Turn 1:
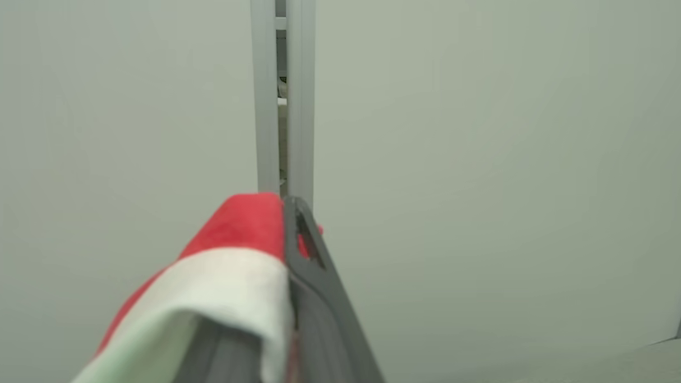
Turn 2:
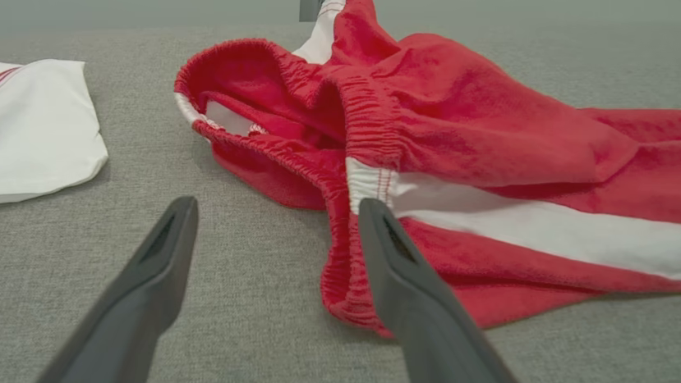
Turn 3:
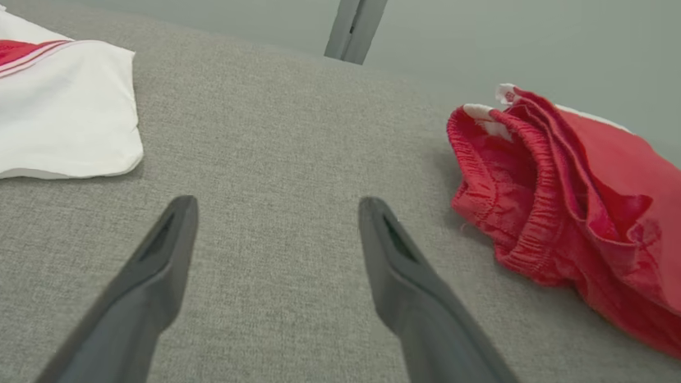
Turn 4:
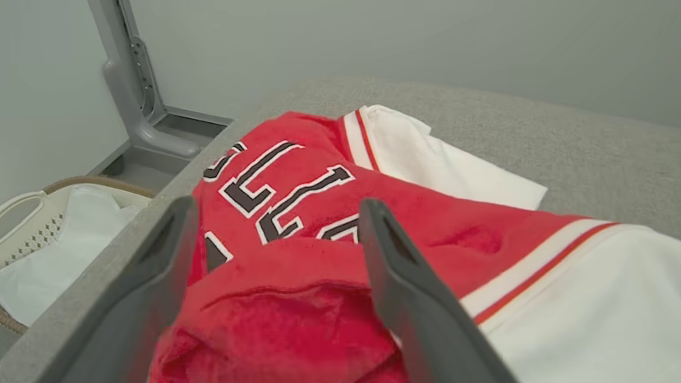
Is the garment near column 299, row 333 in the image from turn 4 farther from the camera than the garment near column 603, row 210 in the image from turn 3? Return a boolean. False
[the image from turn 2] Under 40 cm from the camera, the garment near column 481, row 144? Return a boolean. True
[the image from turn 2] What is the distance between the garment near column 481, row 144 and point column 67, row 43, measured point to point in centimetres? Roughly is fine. Approximately 36 cm
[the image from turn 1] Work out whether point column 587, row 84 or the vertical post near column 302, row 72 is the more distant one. Point column 587, row 84
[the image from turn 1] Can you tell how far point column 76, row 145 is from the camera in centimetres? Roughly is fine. Approximately 44 cm
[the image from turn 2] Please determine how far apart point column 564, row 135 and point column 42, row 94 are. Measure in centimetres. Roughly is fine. Approximately 29 cm
